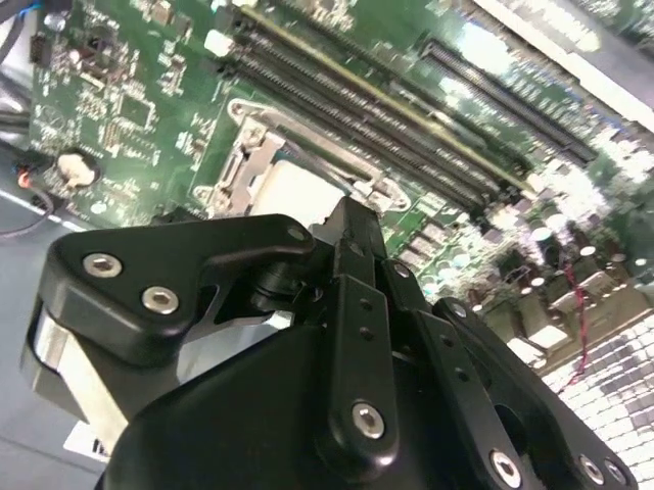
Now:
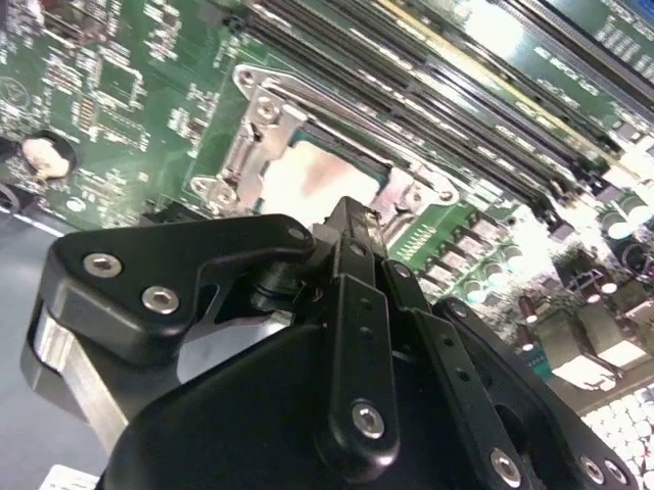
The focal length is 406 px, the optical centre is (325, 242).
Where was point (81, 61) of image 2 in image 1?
[107, 95]
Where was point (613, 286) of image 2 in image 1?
[541, 280]
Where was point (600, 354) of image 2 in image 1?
[531, 337]
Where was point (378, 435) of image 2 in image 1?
on the gripper
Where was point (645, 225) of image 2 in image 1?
[565, 229]
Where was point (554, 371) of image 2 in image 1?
hidden
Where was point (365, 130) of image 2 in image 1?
[332, 151]
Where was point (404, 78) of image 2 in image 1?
[361, 112]
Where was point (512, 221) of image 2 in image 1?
[456, 225]
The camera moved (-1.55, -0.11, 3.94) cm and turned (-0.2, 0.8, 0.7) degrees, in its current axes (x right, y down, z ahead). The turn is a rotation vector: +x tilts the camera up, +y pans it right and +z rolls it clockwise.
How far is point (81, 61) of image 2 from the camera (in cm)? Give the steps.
Match in image 1: (107, 95)
Lens distortion: small
Corrected for the turn = (107, 95) rotated by (0.2, -0.8, -0.7) degrees = (98, 95)
Shift in y = 95 - 61 = 34 px
Pixels from centre = 95 - 242 = -147 px
Depth = (focal length × move down - pixels from centre × move ahead) / shift = (406 × (-0.11) - (-147) × 3.94) / 34 = (-44.66 - (-579.18)) / 34 = 534.52 / 34 = 15.7 cm
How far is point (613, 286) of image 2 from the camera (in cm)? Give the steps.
Match in image 1: (541, 280)
Lens distortion: small
Corrected for the turn = (541, 280) rotated by (0.2, -0.8, -0.7) degrees = (534, 276)
Shift in x = 534 - 613 = -79 px
Pixels from centre = 534 - 325 = 209 px
Depth = (focal length × move right - pixels from centre × move ahead) / shift = (406 × (-1.55) - 209 × 3.94) / (-79) = (-629.3 - 823.46) / (-79) = -1452.76 / (-79) = 18.4 cm
